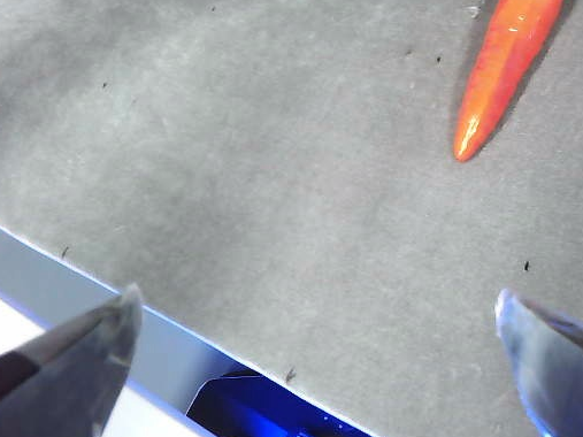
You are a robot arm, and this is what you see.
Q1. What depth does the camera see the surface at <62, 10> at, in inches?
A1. 21 in.

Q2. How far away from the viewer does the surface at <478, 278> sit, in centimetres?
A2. I'd estimate 32 cm.

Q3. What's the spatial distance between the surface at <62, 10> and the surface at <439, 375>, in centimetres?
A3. approx 50 cm

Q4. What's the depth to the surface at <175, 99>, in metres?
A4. 0.45 m.

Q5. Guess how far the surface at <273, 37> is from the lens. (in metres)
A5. Roughly 0.43 m.

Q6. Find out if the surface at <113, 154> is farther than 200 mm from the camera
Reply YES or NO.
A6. YES

